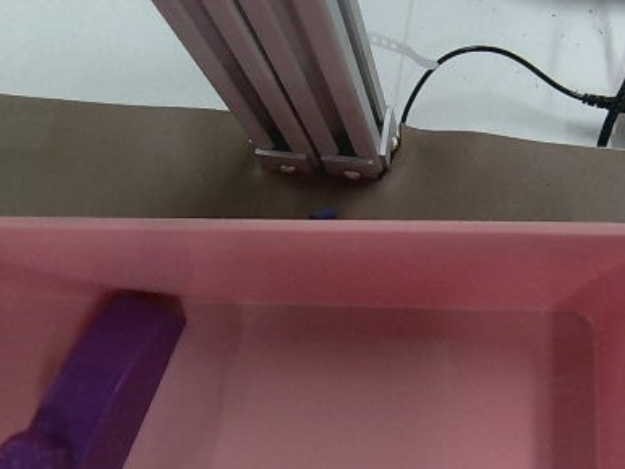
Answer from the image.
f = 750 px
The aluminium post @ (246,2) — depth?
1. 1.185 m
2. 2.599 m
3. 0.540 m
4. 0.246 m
4
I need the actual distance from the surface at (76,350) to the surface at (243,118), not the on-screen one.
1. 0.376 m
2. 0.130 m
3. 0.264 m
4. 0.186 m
2
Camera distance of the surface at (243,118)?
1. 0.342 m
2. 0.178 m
1
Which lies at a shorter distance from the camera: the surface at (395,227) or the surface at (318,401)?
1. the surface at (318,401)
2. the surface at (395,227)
2
